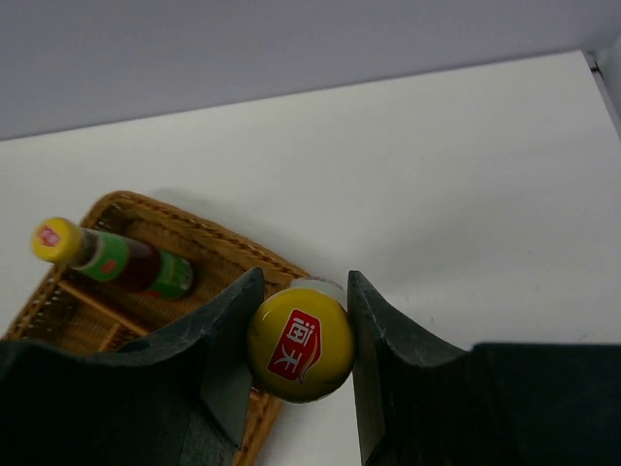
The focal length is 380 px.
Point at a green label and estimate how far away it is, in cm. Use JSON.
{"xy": [107, 266], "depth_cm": 30.9}
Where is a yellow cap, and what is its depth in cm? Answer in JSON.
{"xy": [56, 238], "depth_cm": 27.0}
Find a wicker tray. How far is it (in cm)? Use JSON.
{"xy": [68, 313], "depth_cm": 44.0}
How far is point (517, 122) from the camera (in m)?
0.480
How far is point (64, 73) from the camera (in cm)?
45.5
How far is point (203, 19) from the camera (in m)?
0.409
